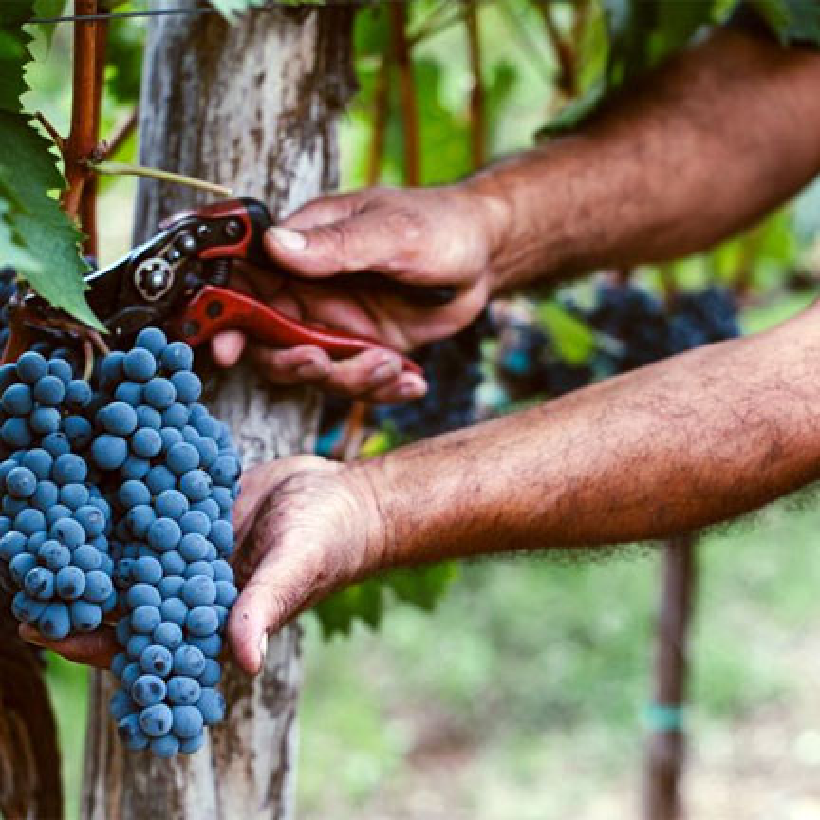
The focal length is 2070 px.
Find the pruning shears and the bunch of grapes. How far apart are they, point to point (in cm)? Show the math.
Pruning shears: pixel (204, 291), depth ≈ 102.5 cm
Bunch of grapes: pixel (120, 526), depth ≈ 91.9 cm
Offset across the image ≈ 11.3 cm
Depth offset = 102.5 − 91.9 = 10.6 cm
Total distance = √(offset across the image² + depth offset²) = √(11.3² + 10.6²) = 15.5 cm
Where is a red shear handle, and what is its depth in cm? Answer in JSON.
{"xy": [262, 325], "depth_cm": 107.3}
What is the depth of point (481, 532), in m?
1.06
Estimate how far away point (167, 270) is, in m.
1.00
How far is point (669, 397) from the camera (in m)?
1.09
